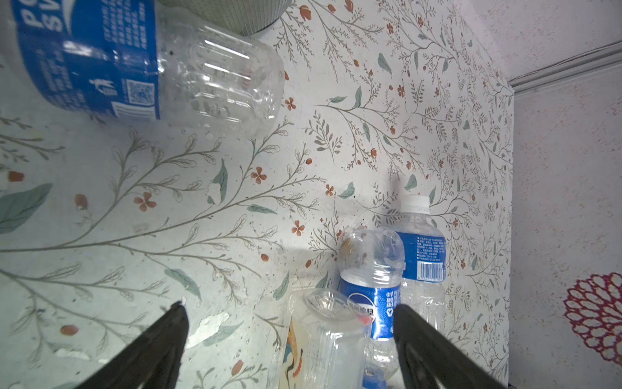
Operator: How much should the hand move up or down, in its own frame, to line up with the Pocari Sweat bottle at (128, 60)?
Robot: 9.4 cm up
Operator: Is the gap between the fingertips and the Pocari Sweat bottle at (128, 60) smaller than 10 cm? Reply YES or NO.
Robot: NO
